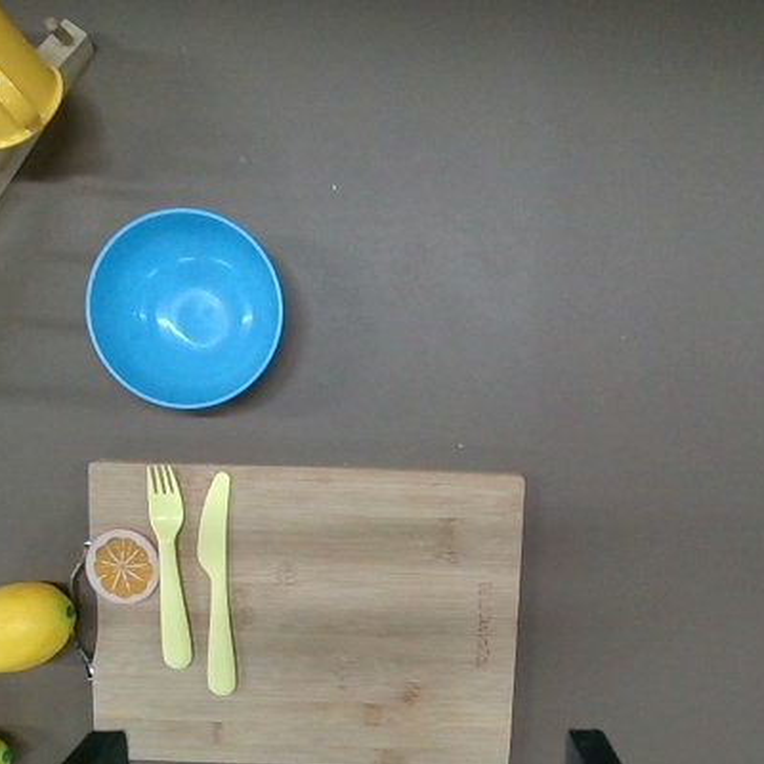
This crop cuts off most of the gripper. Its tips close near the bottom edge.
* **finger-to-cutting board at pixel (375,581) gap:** 40.5 cm
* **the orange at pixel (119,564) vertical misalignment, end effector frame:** 4.7 cm down
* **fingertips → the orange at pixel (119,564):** 44.6 cm
